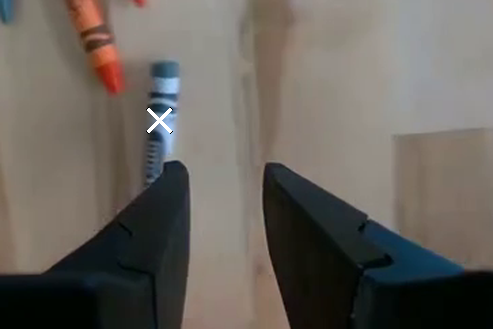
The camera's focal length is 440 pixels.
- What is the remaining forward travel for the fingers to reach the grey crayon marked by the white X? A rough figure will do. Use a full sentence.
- The along-axis distance from the fingertips to the grey crayon marked by the white X works out to 0.04 m.
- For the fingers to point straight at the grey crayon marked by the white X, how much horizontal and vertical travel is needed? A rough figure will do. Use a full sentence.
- The horizontal and vertical correction to target the grey crayon marked by the white X is 0.02 m to the left and 0.00 m up.
